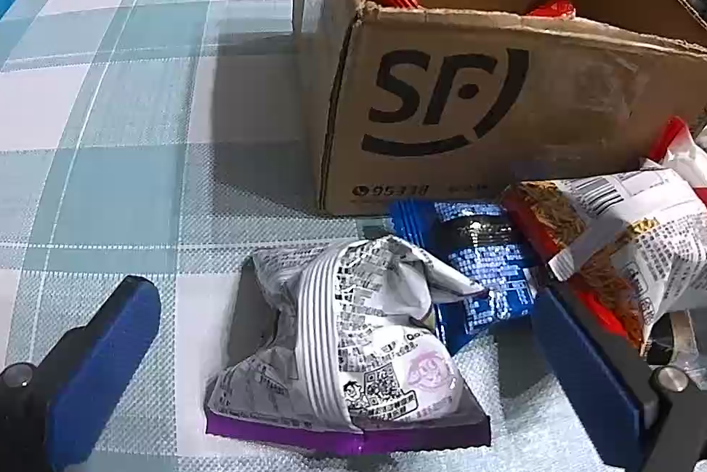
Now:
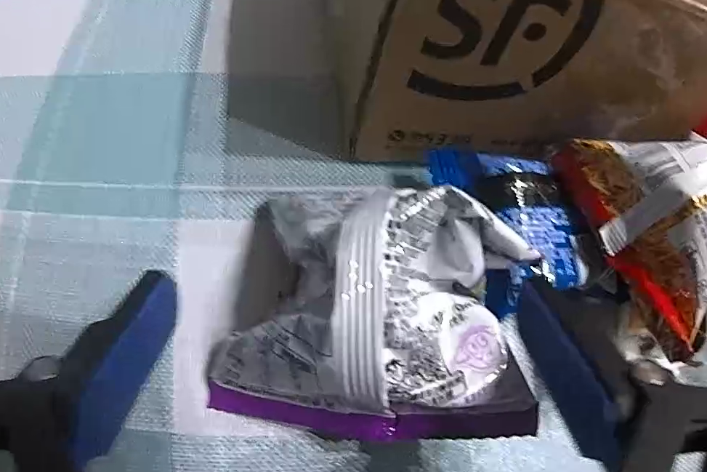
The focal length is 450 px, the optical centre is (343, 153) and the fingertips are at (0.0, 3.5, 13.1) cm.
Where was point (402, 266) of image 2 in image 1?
[355, 304]
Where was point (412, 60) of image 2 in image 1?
[362, 126]
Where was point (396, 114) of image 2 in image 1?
[356, 173]
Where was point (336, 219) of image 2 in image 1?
[300, 268]
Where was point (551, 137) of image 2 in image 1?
[504, 179]
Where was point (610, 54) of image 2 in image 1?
[547, 100]
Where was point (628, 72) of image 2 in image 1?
[568, 113]
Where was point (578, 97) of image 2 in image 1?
[521, 142]
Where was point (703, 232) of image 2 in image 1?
[643, 254]
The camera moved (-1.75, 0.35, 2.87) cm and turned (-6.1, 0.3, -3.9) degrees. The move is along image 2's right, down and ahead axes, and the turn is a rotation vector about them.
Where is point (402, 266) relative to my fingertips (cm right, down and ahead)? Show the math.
Match in image 1: (355, 304)
Lens distortion: small
Corrected for the turn = (355, 304) rotated by (6.1, -0.3, 3.9) degrees = (344, 253)
Shift in x = 344 - 402 = -58 px
Pixels from centre = 344 - 343 = 1 px
Depth = (focal length · move right - pixels from centre · move ahead) / shift = (450 · (-1.75) - 1 · 2.87) / (-58) = (-787.5 - 2.87) / (-58) = -790.37 / (-58) = 13.6 cm
Right of the camera = (x - centre x) · depth / focal length = (402 - 343) · 13.6 / 450 = 1.8 cm
Down from the camera = (y - centre y) · depth / focal length = (266 - 153) · 13.6 / 450 = 3.4 cm
From the fingertips = (right, down, depth) - fingertips = (1.8, 3.4, 13.6) - (0.0, 3.5, 13.1) = (1.8, -0.1, 0.5) cm
Would the fingertips close on that exact spot? maybe
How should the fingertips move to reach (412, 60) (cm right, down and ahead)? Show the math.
Match in image 1: (362, 126)
Lens distortion: small
Corrected for the turn = (362, 126) rotated by (6.1, -0.3, 3.9) degrees = (363, 79)
Shift in x = 363 - 412 = -49 px
Pixels from centre = 363 - 343 = 20 px
Depth = (focal length · move right - pixels from centre · move ahead) / shift = (450 · (-1.75) - 20 · 2.87) / (-49) = (-787.5 - 57.4) / (-49) = -844.9 / (-49) = 17.2 cm
Right of the camera ≈ 2.7 cm
Down from the camera ≈ -3.7 cm
From the fingertips = (right, down, depth) - fingertips = (2.7, -3.7, 17.2) - (0.0, 3.5, 13.1) = (2.7, -7.2, 4.1) cm
Would the fingertips close on that exact spot? no
